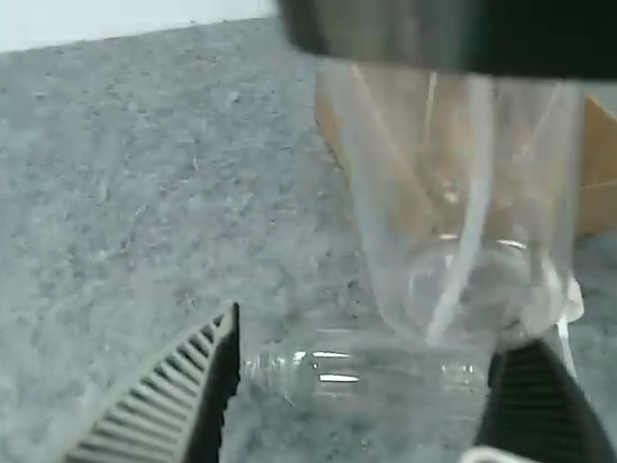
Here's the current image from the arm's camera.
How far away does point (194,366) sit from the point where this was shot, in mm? 101 mm
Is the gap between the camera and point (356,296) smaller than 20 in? yes
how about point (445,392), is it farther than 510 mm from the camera no
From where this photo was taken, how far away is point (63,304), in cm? 24.8 cm
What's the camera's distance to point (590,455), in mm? 77 mm
